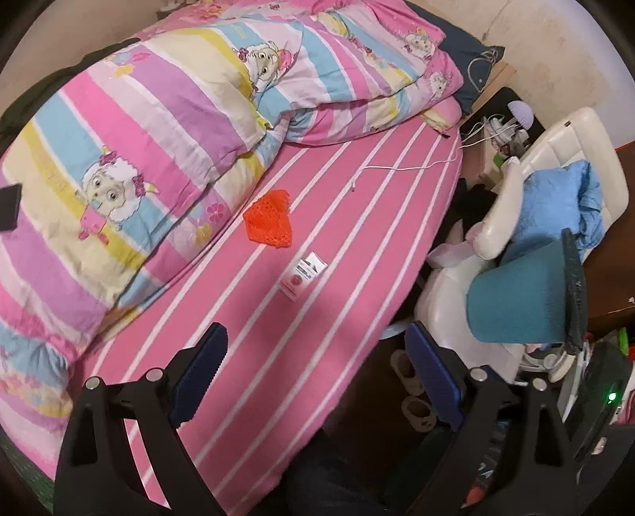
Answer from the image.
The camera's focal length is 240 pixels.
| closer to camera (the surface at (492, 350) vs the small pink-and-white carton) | The small pink-and-white carton. |
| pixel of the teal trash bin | (524, 296) |
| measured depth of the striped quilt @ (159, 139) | 25.8 cm. |
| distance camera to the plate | No plate in this image. |
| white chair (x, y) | (449, 314) |
